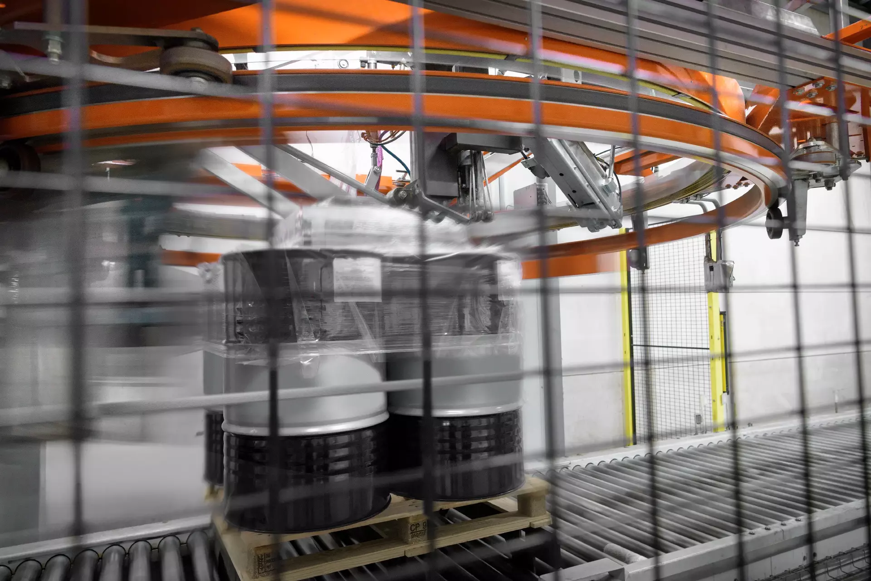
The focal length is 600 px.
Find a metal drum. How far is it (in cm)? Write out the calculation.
Location: (305, 361)
Edge pixels: (294, 248), (307, 528)
Span in pixels = sqrt((307 - 294)^2 + (528 - 248)^2) = 280 px
True span: about 88.0 cm
Distance = focal length * true span / span in pixels = 600 * 88.0 / 280 = 188.6 cm
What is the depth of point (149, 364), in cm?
157.7
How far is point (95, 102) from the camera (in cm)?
144.4
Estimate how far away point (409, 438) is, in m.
2.250
